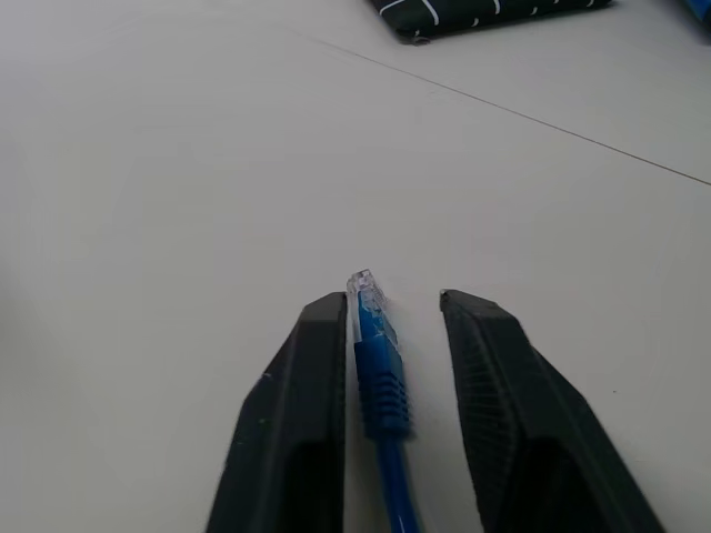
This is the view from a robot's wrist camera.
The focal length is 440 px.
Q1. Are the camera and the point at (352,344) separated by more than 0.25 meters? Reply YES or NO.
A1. NO.

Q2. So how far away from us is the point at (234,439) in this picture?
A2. 6.2 centimeters from the camera.

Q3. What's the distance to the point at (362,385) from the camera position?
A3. 9.7 centimeters or so.

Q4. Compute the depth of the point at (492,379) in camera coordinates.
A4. Close to 6.5 centimeters.

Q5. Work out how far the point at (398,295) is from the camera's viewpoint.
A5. Looks like 12.3 centimeters.

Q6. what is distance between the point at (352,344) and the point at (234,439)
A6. About 4.7 centimeters, straight-line.

